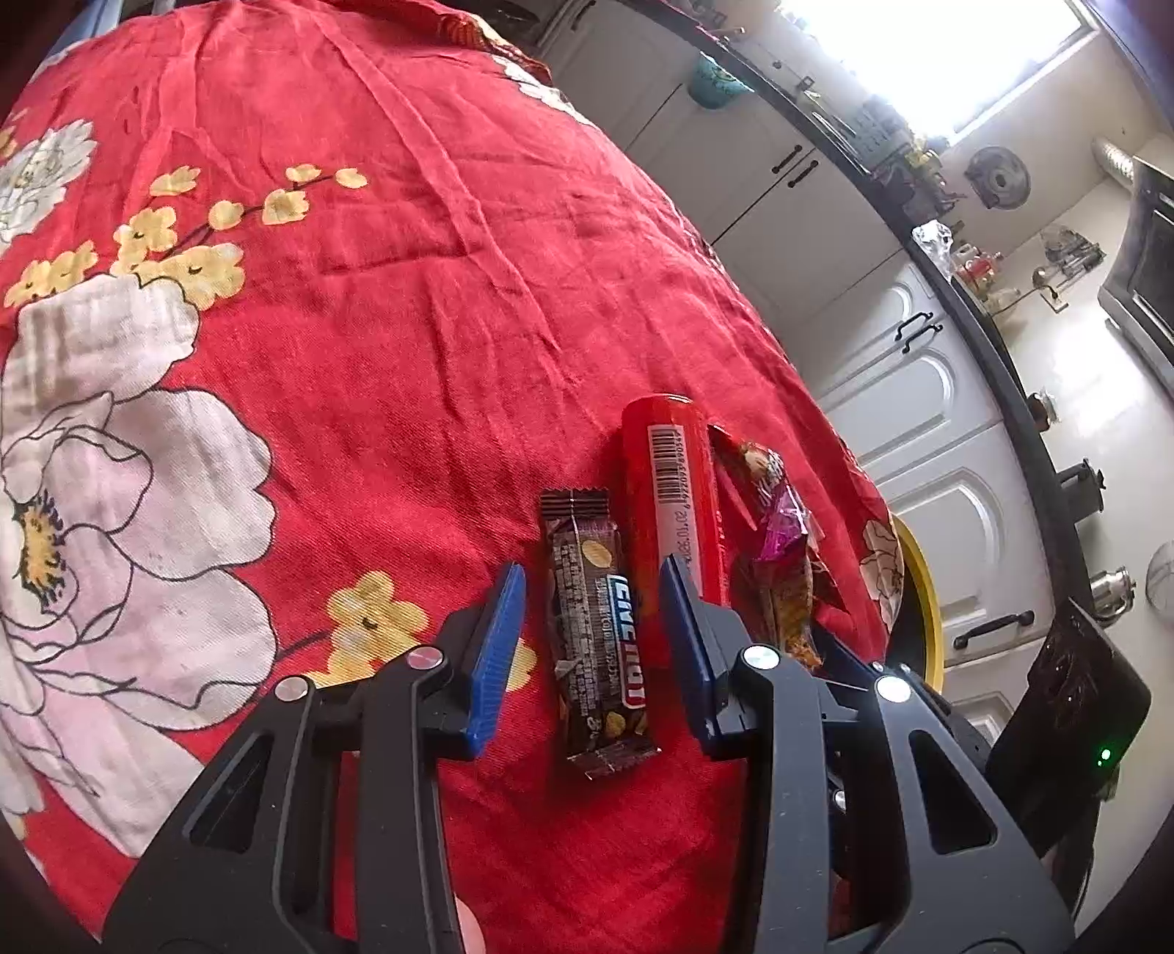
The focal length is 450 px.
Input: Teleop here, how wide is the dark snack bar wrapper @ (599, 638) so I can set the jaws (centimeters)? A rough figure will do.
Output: 2 cm
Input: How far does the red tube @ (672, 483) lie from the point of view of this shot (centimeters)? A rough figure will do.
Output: 14 cm
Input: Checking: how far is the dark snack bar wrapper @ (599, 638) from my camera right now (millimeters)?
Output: 116 mm
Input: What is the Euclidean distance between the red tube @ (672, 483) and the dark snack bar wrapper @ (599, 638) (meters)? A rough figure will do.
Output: 0.05 m
